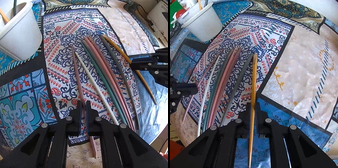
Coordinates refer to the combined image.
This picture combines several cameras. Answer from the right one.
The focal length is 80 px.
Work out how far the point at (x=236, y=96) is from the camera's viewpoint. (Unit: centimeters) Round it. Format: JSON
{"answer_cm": 14}
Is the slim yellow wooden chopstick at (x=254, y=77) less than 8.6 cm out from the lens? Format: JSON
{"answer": false}
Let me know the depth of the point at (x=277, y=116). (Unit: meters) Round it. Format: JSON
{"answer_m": 0.12}
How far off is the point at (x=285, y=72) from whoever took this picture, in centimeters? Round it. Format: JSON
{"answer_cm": 13}
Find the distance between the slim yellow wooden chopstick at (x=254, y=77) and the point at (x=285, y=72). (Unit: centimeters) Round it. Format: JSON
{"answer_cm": 6}
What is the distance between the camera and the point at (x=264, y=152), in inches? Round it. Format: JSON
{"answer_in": 4}
